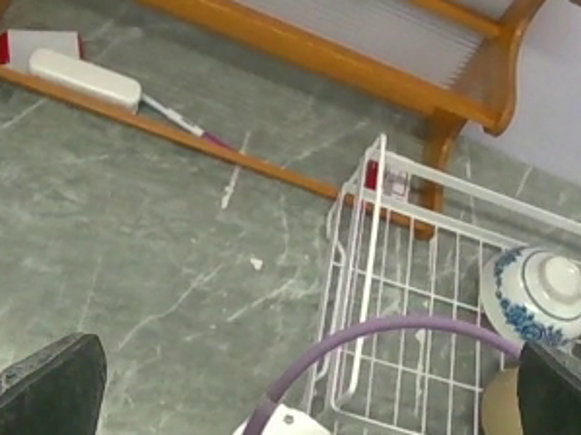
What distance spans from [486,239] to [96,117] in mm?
415

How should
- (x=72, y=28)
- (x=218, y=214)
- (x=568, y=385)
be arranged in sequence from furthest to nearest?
1. (x=72, y=28)
2. (x=218, y=214)
3. (x=568, y=385)

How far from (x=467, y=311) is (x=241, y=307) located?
24.2cm

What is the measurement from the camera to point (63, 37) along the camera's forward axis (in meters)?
0.761

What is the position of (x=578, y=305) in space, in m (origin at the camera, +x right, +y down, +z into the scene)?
(0.274, 0.084, 0.710)

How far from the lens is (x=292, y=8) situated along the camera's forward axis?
80.3 centimetres

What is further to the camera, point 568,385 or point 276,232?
point 276,232

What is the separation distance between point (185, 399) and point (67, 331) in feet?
0.369

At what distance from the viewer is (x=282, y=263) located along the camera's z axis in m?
0.735

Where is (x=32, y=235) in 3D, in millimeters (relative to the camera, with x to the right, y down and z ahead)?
(-222, 17, 662)

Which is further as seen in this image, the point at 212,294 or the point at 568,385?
the point at 212,294

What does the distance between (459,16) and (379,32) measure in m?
0.085

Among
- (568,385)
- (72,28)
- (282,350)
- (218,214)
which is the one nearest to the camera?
(568,385)

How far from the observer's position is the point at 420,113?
907 mm

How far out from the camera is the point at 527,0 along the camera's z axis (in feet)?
2.406

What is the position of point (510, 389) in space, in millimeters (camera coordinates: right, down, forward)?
(194, 152, 658)

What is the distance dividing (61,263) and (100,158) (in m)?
0.119

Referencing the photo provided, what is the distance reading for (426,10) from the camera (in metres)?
0.778

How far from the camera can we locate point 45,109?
73.4 cm

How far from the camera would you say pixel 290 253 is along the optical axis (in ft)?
2.439

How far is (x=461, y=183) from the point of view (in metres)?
0.724

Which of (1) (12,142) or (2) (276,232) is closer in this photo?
(1) (12,142)

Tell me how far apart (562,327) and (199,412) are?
34.6 centimetres
